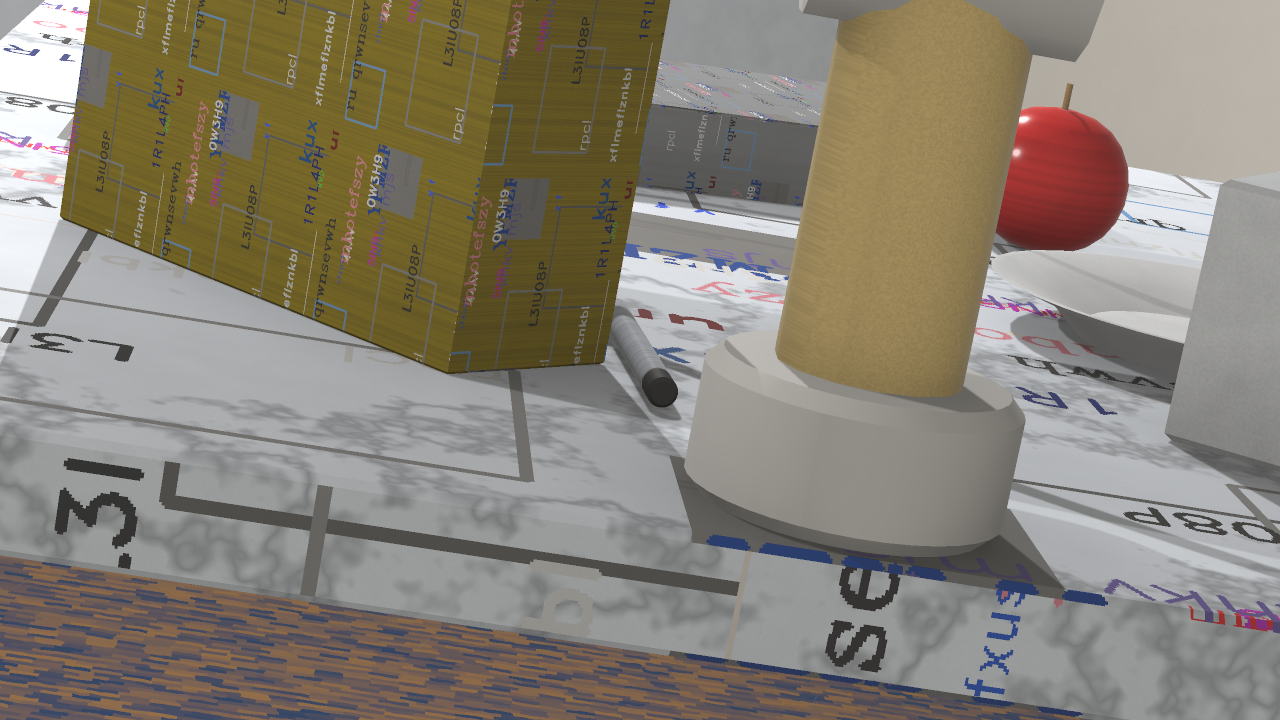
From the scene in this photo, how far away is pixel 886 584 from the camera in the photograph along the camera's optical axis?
68.0 cm

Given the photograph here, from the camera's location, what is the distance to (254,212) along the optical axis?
82.8cm

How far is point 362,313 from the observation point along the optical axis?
80.1 cm

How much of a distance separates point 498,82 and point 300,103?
0.07m

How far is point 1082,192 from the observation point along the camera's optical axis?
3.705 feet

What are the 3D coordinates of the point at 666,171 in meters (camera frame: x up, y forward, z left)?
(0.072, 1.141, -0.010)

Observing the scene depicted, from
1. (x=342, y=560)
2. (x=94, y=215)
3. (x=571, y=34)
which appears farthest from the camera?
(x=94, y=215)

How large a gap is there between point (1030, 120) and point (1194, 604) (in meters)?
0.47

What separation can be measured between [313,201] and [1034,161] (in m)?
0.40

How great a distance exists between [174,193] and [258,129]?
0.132 ft

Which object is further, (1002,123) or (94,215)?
(94,215)

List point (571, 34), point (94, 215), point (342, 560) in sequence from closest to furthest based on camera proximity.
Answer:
point (342, 560), point (571, 34), point (94, 215)

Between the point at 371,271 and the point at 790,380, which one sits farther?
the point at 371,271

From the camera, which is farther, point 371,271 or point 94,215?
point 94,215

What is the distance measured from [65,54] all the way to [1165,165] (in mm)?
3264

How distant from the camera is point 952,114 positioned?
2.219 feet

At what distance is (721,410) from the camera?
0.69 meters

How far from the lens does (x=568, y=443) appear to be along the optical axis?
73.4 cm

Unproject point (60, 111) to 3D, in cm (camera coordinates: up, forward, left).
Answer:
(8.9, 106.9, 20.8)

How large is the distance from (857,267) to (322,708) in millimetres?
2113

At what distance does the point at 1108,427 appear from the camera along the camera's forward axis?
2.843 ft

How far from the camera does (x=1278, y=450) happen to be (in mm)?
847

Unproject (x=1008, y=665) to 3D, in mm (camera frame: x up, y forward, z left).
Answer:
(-70, 687, -85)
